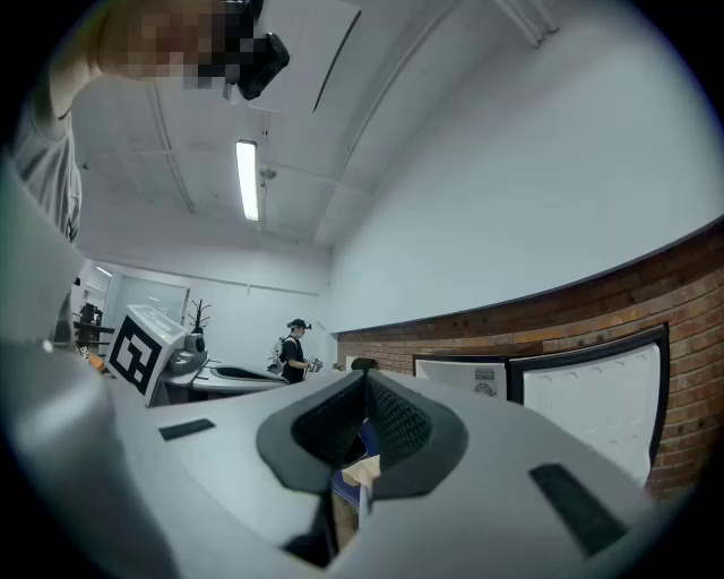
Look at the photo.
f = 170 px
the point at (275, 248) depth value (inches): 111
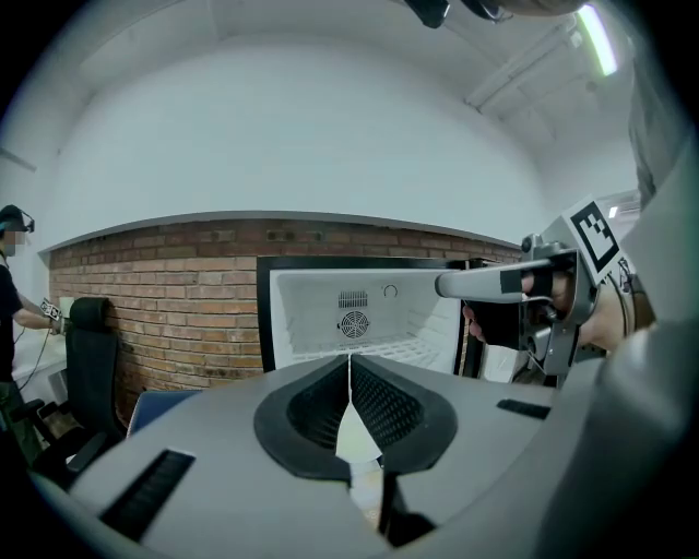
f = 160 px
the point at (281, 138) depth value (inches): 19
